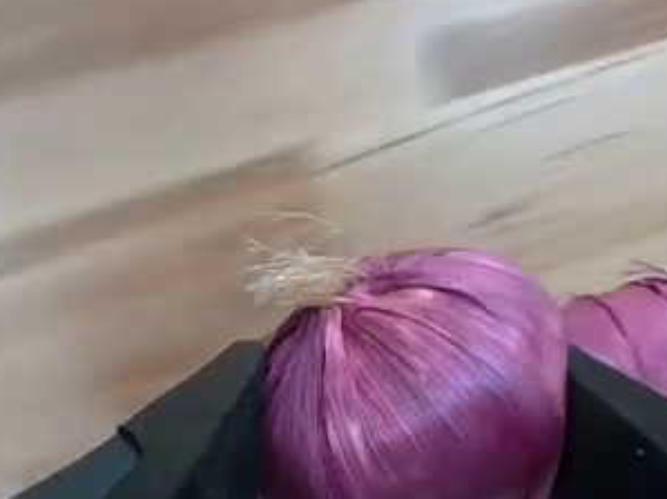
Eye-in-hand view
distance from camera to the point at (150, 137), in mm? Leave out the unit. 192
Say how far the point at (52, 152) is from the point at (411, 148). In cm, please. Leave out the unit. 9.7
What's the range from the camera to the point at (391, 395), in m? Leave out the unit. 0.089
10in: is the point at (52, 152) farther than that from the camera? no
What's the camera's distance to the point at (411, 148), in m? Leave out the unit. 0.207
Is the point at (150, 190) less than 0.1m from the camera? no
